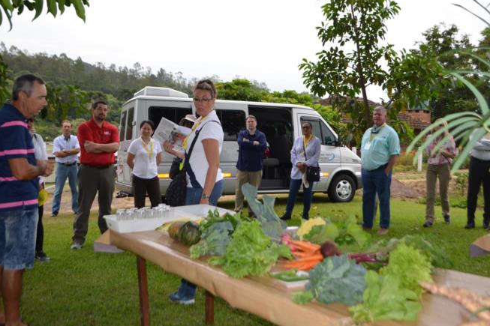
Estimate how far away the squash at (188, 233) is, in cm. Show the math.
Opposite edges: (189, 221), (189, 246)
Physical span ≈ 13.7 cm
Span in the image = 246 - 221 = 25 px
Focal length ≈ 450 px
Depth = focal length * physical span / span in the image = 450 * 13.7 / 25 = 246.6 cm
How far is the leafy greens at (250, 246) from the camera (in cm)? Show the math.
Opposite edges: (258, 222), (219, 267)
Physical span ≈ 26.1 cm
Span in the image = sqrt((258 - 219)^2 + (267 - 222)^2) = 60 px
Depth = focal length * physical span / span in the image = 450 * 26.1 / 60 = 195.8 cm
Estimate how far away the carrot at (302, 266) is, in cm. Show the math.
Opposite edges: (283, 266), (317, 264)
Physical span ≈ 15.0 cm
Span in the image = sqrt((317 - 283)^2 + (266 - 264)^2) = 34 px
Depth = focal length * physical span / span in the image = 450 * 15.0 / 34 = 198.5 cm
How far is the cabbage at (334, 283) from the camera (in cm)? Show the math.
Opposite edges: (296, 295), (363, 295)
Physical span ≈ 23.4 cm
Span in the image = 363 - 296 = 67 px
Depth = focal length * physical span / span in the image = 450 * 23.4 / 67 = 157.2 cm
